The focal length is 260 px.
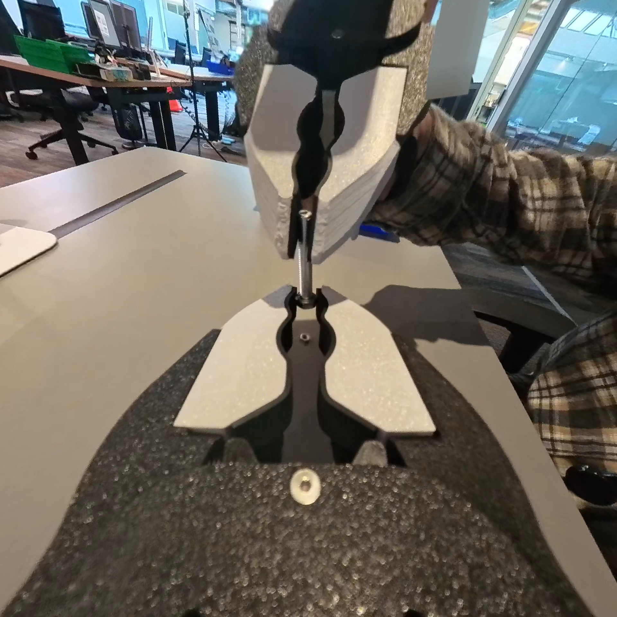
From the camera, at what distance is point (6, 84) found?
2014 mm

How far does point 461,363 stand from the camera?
0.967 feet

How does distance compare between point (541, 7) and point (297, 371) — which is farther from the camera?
point (541, 7)

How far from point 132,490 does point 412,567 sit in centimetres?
5.3

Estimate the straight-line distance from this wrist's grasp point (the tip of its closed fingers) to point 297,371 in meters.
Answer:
0.13

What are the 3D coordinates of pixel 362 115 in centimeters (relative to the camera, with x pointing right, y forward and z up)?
(2.2, 10.4, 7.8)

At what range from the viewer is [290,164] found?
3.93 inches

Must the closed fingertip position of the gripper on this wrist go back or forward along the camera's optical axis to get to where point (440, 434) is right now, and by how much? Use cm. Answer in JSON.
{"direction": "back", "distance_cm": 8.0}

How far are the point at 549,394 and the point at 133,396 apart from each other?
1.487 ft

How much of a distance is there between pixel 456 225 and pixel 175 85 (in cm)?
303.8

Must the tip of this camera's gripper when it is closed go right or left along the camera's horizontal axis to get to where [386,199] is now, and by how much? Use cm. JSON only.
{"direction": "right", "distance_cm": 6.0}

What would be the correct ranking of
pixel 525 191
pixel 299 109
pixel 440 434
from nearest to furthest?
pixel 440 434
pixel 299 109
pixel 525 191

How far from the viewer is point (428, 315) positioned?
352 mm

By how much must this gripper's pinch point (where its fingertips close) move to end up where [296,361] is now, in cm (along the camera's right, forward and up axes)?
(-1.1, 11.7, -6.3)

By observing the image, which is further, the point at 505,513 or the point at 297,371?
the point at 297,371

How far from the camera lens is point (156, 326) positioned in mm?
265

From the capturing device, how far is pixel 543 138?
2969 millimetres

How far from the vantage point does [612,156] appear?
0.824ft

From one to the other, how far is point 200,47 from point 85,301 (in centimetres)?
674.9

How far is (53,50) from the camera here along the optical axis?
1542mm

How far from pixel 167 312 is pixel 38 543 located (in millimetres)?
186

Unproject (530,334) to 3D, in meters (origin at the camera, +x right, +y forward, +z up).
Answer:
(0.388, 0.454, -0.045)

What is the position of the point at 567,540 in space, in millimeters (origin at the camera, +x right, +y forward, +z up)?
(183, 183, -164)

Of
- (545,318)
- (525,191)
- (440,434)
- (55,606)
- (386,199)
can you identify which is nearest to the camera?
(55,606)

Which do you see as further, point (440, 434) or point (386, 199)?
point (386, 199)

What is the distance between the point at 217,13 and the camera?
15.059 ft
